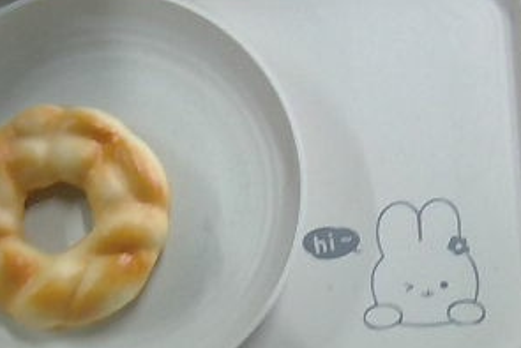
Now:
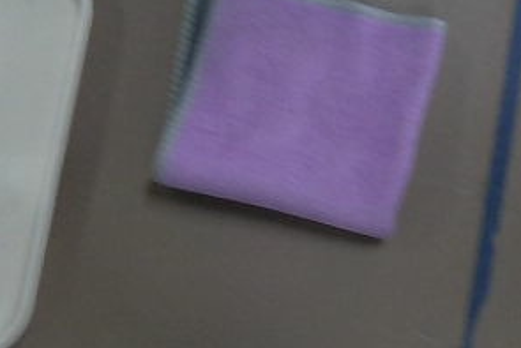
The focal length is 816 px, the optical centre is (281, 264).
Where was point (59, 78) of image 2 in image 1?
[507, 86]
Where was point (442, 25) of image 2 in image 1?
out of view
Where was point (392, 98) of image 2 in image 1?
out of view
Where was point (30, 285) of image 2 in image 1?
out of view
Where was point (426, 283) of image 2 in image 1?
out of view
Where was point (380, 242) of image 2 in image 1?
out of view
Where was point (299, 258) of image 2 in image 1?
out of view
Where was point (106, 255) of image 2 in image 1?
out of view
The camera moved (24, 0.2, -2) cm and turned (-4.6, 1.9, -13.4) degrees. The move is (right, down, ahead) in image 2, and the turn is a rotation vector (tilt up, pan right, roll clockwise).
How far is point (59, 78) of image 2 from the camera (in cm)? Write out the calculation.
Match in image 1: (507, 86)
Lens distortion: small
With the camera's turn undone = (507, 86) rotated by (4.6, -1.9, 13.4) degrees = (525, 74)
Shift in x = 525 - 59 = 466 px
Pixels from centre = 525 - 281 = 244 px
Depth = (focal length × move right - pixels from centre × move ahead) / shift = (816 × 24 - 244 × (-2)) / 466 = (19584 - (-488)) / 466 = 20072 / 466 = 43.1 cm
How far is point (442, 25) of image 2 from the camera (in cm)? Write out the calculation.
Match in image 1: out of view, so can't triangulate
Estimated depth ≈ 42.8 cm
